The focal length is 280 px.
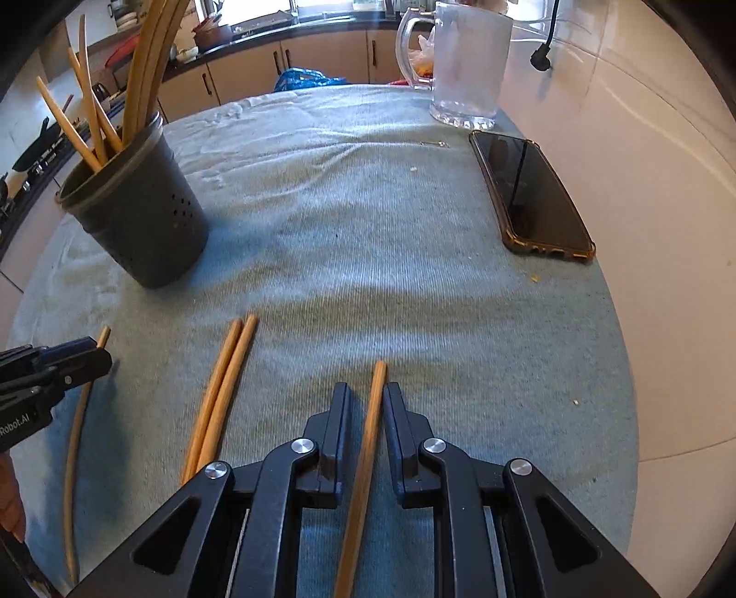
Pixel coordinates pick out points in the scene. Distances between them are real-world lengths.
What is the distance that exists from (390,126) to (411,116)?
45 mm

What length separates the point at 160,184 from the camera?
11.7cm

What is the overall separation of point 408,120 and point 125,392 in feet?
1.15

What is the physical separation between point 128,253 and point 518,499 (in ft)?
0.70

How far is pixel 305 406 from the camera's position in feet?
0.41

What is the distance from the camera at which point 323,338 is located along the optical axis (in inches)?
5.54

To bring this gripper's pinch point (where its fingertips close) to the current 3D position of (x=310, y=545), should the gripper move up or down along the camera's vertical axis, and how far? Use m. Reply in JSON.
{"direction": "down", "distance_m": 0.066}

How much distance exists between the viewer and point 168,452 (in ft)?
0.37

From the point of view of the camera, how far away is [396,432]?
3.38 inches

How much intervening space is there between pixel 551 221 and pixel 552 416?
0.453 ft

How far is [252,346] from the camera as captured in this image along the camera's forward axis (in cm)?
14.0

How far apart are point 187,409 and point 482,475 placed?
141 millimetres

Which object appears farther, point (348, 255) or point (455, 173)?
point (455, 173)

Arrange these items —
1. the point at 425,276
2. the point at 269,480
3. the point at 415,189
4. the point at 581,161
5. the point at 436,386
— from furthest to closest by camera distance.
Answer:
the point at 581,161 → the point at 415,189 → the point at 425,276 → the point at 436,386 → the point at 269,480

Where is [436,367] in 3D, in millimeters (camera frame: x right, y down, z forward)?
(36, 24, 132)

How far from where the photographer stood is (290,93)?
1.022 feet

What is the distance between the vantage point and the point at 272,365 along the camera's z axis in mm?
136

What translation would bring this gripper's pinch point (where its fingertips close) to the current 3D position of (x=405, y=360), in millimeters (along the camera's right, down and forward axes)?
(19, -16, 5)

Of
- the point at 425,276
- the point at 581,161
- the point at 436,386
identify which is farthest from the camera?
the point at 581,161

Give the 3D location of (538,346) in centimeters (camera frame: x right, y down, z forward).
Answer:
(9.7, 1.6, 13.3)

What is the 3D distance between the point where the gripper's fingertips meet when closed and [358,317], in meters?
0.04

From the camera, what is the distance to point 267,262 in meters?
0.16

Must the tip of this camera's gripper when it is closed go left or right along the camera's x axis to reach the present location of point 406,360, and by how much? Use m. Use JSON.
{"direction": "right", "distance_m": 0.020}

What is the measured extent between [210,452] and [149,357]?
0.252 ft

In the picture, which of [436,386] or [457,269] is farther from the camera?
[457,269]

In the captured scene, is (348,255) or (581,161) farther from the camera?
(581,161)

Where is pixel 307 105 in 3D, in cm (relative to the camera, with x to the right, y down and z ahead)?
(-7.2, -27.4, 28.3)
